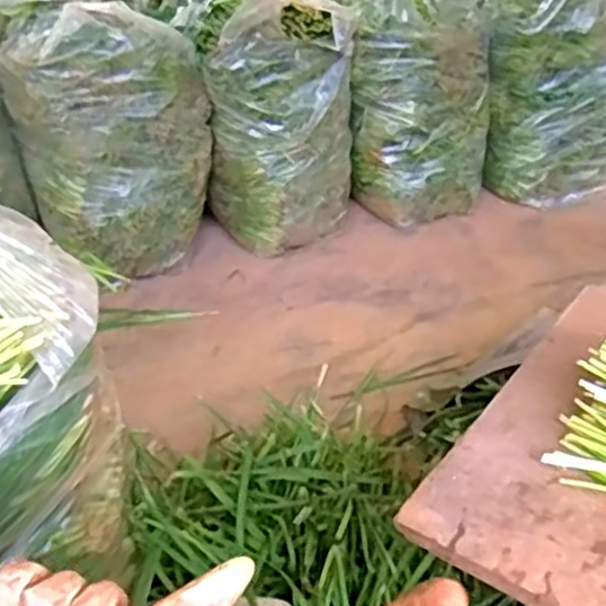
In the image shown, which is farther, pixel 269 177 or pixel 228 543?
pixel 269 177

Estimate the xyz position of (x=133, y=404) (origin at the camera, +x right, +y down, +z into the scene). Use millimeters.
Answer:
(-262, 157, 1168)

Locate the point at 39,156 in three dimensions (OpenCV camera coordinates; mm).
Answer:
(-486, -271, 1374)

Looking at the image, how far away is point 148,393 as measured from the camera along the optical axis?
1.190 meters

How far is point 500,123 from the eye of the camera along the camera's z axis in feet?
5.490

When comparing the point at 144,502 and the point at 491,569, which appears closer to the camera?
the point at 491,569

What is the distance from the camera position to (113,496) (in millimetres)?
748

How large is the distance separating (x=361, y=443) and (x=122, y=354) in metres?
0.476

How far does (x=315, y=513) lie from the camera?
0.775 meters

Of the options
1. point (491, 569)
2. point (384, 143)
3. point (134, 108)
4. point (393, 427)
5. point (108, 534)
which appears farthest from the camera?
point (384, 143)

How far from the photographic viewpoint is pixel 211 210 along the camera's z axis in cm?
158.6

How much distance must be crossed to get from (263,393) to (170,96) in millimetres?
582

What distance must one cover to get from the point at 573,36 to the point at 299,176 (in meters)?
0.650

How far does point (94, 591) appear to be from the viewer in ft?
1.078

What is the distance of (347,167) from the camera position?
157.9 centimetres

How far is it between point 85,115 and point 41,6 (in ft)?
1.224

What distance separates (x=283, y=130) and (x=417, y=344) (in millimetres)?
477

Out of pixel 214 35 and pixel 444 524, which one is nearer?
pixel 444 524

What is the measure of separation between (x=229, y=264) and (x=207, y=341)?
0.860 ft

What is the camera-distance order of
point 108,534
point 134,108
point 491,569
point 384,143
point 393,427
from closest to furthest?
1. point 491,569
2. point 108,534
3. point 393,427
4. point 134,108
5. point 384,143

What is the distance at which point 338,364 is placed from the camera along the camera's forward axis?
4.120 ft

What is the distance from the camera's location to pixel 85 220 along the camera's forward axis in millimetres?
1393

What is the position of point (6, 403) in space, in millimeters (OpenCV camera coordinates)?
(-213, 72, 541)
